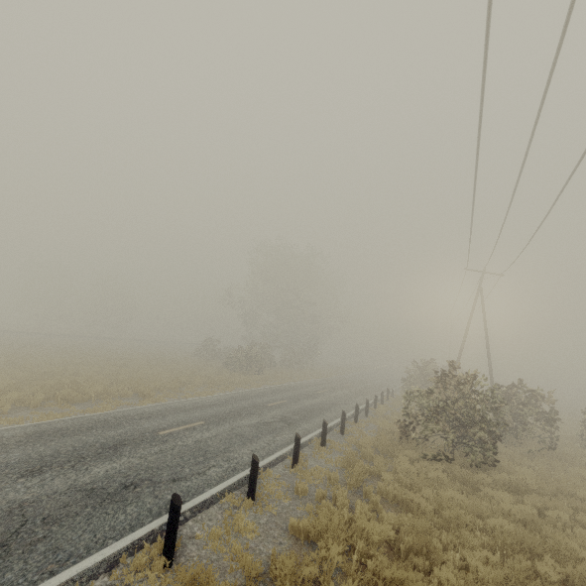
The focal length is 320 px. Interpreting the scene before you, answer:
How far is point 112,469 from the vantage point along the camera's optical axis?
7640 mm

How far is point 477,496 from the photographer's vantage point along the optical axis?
9729 mm

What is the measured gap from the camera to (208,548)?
5687 mm

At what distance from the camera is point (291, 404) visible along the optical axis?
18247 mm

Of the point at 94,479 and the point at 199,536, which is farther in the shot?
the point at 94,479

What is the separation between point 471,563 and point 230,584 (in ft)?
15.1

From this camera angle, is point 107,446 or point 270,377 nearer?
point 107,446

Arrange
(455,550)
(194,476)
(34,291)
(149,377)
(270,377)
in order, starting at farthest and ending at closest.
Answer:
(34,291) > (270,377) > (149,377) > (194,476) > (455,550)

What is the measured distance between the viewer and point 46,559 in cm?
472

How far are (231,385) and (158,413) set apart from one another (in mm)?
10966

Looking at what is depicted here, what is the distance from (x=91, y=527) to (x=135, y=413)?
7596mm

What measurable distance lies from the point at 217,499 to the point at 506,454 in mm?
13133

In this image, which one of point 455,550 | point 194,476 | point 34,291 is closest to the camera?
point 455,550

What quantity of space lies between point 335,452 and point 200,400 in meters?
8.08

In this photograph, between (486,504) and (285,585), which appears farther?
(486,504)

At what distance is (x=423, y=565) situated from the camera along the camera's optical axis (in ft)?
19.9

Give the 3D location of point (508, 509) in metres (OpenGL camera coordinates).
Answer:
(5.51, -5.60, -8.28)

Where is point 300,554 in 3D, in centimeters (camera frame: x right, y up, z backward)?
(14, -492, -593)

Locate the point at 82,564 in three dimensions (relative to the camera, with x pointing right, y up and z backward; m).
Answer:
(-3.21, -4.17, -4.76)

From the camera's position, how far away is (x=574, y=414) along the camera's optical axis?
28.8 meters

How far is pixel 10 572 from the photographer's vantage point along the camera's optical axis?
4391 millimetres

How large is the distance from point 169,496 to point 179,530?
3.44 ft
